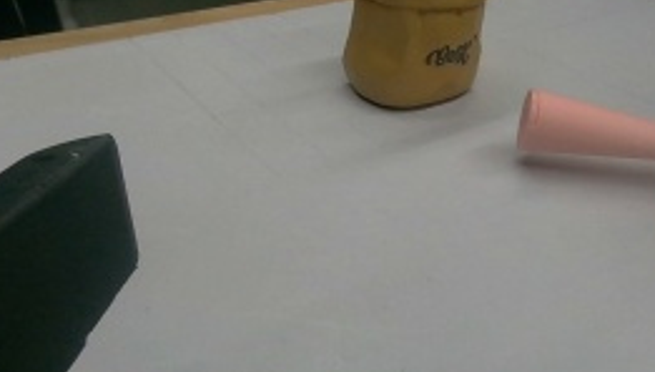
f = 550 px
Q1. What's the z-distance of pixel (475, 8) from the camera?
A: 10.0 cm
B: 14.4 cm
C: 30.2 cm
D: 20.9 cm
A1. C

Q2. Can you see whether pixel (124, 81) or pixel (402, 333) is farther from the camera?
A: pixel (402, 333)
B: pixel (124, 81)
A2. B

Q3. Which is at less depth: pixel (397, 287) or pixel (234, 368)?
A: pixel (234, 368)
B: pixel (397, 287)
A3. A

